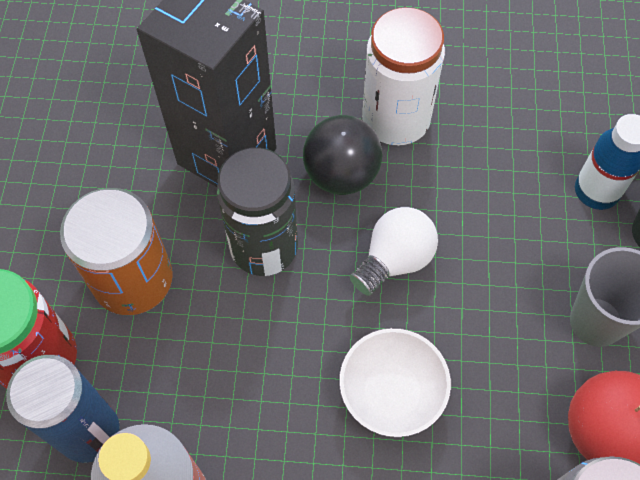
### Please report the distance between the lens and the can at pixel column 117, row 250. In millimeters, please. Roughly is fine.
672 mm

### How much more remote from the camera is the point at column 455, row 69 than the box at pixel column 210, row 79 in millimeters? Roughly is fine.
234 mm

### Looking at this photo, is the point at column 530, row 203 farther from the camera than the point at column 66, row 436?
Yes

